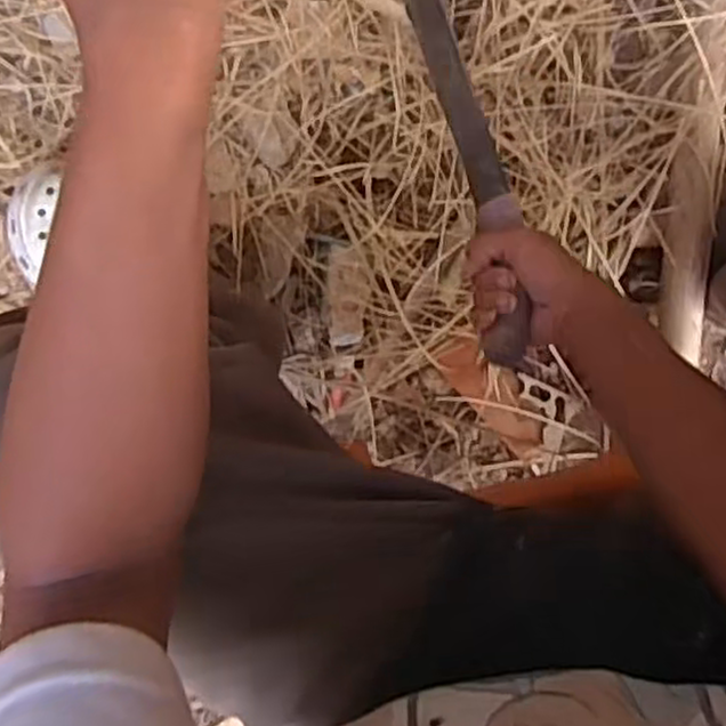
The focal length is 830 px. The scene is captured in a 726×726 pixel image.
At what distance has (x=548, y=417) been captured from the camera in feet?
2.791

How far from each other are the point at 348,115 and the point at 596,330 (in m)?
0.361

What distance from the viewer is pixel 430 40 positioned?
680 millimetres

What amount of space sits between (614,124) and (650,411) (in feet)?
1.088

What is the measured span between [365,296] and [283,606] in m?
0.379

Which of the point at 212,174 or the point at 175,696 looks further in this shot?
the point at 212,174

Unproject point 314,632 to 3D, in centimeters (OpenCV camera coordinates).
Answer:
(-2.7, 15.5, 49.8)

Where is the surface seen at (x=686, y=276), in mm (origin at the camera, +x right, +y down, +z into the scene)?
(297, -80, 740)

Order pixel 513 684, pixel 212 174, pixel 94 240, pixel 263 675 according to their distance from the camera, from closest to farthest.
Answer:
pixel 94 240
pixel 513 684
pixel 263 675
pixel 212 174

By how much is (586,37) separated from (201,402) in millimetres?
575

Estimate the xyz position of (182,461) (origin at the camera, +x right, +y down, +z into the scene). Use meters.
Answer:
(-0.072, 0.039, 0.339)

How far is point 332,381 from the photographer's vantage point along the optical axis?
85.0 centimetres

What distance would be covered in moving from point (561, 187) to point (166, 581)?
20.92 inches

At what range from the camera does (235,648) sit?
1.610 feet

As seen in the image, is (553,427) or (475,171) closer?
(475,171)

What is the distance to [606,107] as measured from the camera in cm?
74.7

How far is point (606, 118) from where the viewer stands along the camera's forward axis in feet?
2.486

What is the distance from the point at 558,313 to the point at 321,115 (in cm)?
34.3

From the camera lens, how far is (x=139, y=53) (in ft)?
0.736

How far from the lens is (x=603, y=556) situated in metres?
0.463

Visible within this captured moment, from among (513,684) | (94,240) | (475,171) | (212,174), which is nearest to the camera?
(94,240)

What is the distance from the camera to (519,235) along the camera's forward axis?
0.607 m

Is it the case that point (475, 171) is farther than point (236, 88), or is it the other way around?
point (236, 88)
